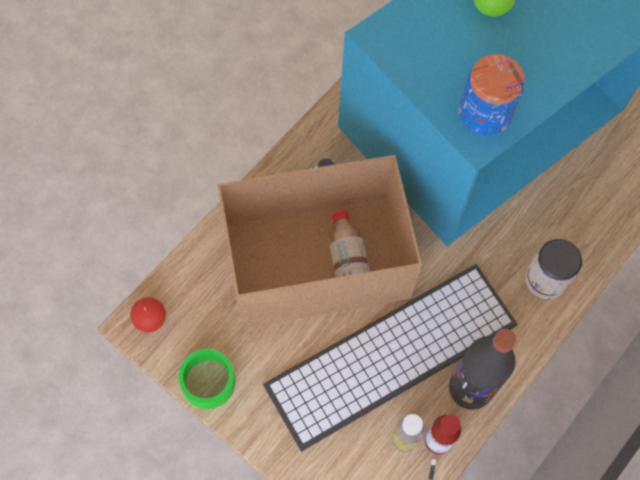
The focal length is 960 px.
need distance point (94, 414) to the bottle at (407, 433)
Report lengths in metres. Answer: roughly 1.13 m
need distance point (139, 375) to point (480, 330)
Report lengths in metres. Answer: roughly 1.06 m
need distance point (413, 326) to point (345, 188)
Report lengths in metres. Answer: roughly 0.27 m
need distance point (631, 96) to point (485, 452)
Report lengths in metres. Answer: roughly 0.99 m
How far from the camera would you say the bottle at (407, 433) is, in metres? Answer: roughly 1.50 m
